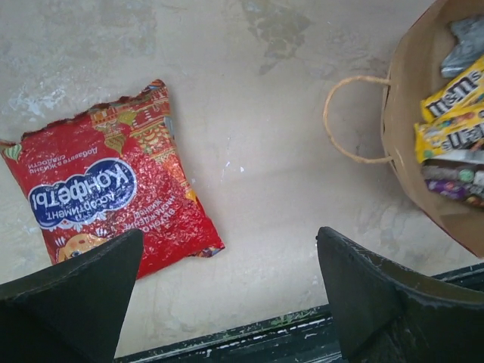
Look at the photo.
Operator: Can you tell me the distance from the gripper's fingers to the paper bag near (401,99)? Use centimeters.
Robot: That's about 27.6 cm.
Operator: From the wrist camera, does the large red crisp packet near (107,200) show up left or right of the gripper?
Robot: Left.
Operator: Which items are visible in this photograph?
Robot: The photograph shows a red packet, a brown bag containing several packets, and two dark gripper fingers on a pale surface.
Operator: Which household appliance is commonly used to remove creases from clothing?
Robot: An iron
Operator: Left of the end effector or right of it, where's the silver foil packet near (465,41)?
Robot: Right, that's it.
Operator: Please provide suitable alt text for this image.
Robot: A robotic gripper is positioned above a worn pale surface holding a red packet and an open bag of colourful packets.
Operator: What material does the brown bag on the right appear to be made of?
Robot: The brown bag appears to be made of paper.
